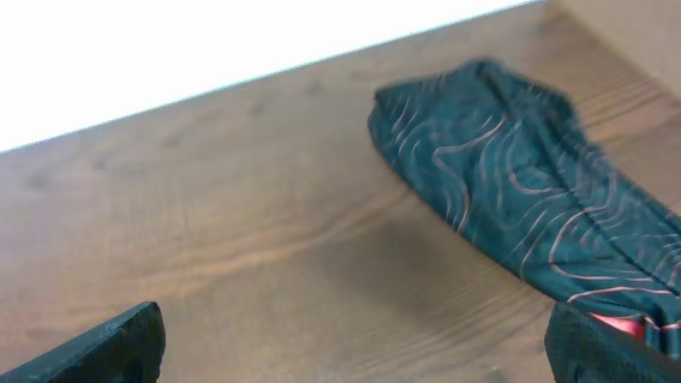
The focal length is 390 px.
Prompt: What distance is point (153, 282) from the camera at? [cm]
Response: 45.0 cm.

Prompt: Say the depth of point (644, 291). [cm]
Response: 32.7 cm.

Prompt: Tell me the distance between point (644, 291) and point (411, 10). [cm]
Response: 51.9 cm.

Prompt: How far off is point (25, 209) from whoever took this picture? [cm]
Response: 54.2 cm.

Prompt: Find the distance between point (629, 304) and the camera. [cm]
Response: 32.8 cm.

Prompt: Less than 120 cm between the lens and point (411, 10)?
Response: Yes.

